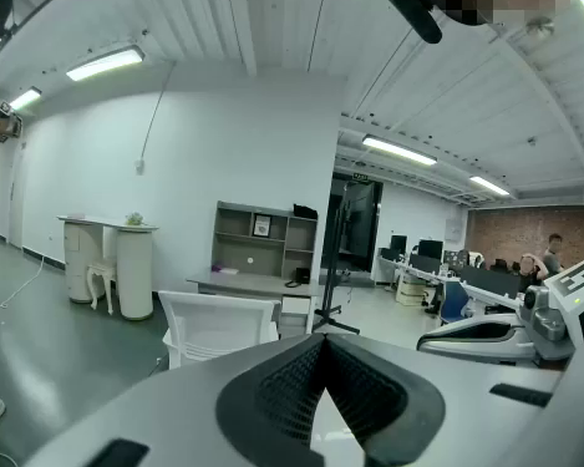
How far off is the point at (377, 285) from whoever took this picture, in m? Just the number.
4.25
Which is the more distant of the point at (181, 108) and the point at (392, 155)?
point at (392, 155)
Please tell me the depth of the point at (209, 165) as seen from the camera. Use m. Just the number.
1.73
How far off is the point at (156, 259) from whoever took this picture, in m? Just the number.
1.74
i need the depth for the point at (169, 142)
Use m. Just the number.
1.72
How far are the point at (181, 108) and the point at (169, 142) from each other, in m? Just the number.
0.39
